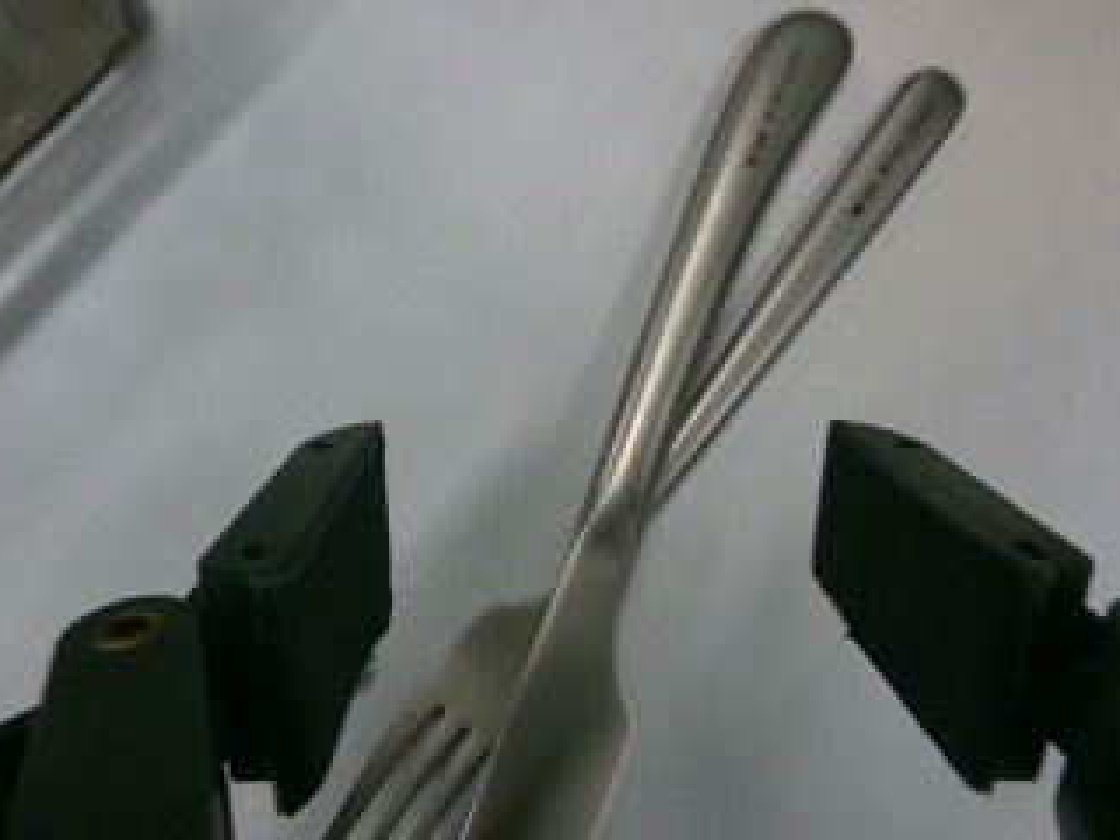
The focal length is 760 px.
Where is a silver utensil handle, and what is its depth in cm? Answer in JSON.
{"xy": [915, 120], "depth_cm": 15.0}
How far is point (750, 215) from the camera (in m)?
0.15
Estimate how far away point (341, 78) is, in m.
0.15
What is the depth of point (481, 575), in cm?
13.9
